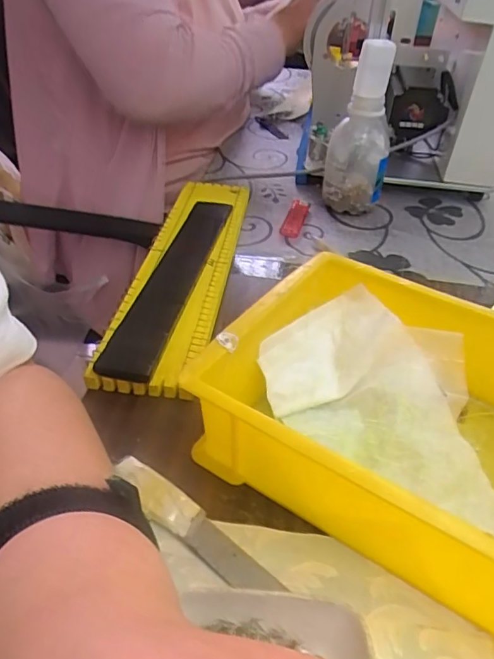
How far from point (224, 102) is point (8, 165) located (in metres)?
0.431

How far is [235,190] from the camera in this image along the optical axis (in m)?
0.612

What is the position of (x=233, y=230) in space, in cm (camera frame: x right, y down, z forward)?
(-1.5, -10.6, 53.4)

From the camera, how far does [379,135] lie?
54.5cm

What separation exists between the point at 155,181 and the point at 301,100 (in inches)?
15.07

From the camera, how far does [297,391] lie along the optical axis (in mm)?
345

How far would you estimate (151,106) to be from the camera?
2.054 feet

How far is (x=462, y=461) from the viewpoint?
0.310m

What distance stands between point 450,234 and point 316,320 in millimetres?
292

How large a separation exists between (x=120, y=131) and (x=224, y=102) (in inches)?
5.77

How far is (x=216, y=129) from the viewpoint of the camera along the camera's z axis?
0.699 meters

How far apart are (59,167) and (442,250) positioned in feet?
1.880

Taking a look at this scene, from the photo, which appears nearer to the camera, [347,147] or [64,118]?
[347,147]

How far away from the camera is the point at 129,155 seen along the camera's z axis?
69.2cm

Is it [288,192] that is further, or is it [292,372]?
[288,192]

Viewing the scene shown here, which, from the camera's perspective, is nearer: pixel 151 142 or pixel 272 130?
pixel 151 142

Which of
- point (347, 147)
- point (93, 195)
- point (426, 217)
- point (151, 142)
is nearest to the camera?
point (347, 147)

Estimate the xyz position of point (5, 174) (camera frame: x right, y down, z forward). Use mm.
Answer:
(-398, -254, 821)

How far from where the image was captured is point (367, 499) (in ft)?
0.747

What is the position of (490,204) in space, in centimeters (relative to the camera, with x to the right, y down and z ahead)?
(31.4, -16.1, 64.3)

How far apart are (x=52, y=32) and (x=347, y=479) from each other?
2.079 ft

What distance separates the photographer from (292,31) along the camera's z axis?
69.5cm

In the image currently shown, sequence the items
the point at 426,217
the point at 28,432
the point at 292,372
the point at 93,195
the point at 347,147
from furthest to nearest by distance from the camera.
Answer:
the point at 93,195
the point at 426,217
the point at 347,147
the point at 292,372
the point at 28,432
